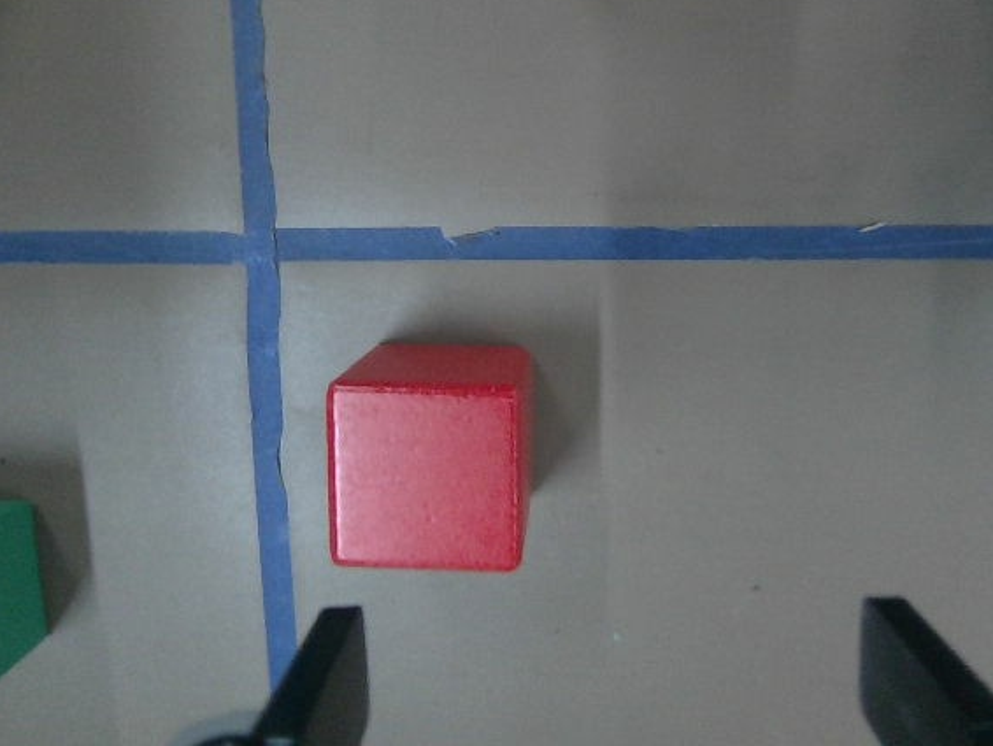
Tell me whether the small matte red cube at <427, 459> is left or right of the end effector. left
vertical offset, wrist-cam image, gripper line to the small matte red cube at <427, 459>
(Unit: m) Just the number. Count up as positive. +0.024
Along the gripper's pointing direction, how far is the fingertip plane from the small matte red cube at <427, 459>, in m? Just the number. 0.028
